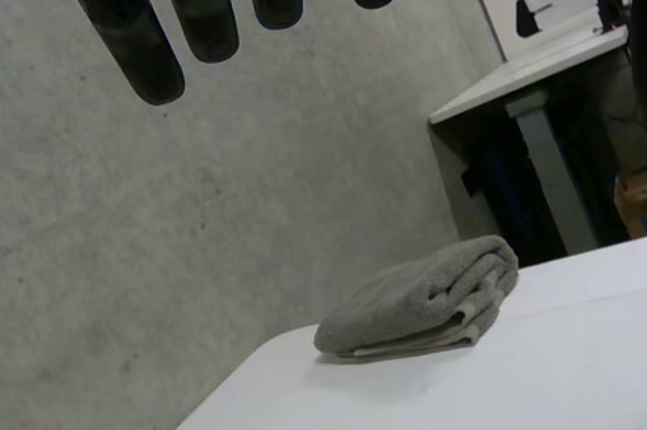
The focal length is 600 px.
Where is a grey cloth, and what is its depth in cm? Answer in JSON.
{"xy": [438, 302], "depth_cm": 61.6}
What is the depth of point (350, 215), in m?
1.289
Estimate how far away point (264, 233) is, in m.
1.034
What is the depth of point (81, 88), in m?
0.799
